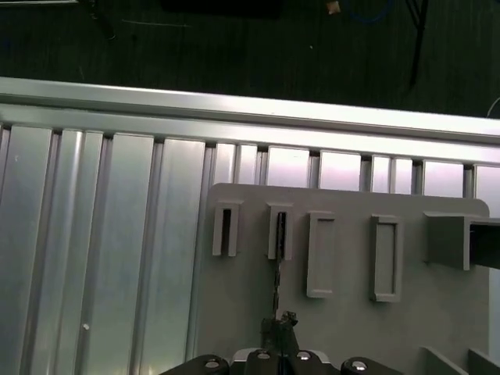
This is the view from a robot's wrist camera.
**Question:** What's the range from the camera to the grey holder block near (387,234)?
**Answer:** 21.5 centimetres

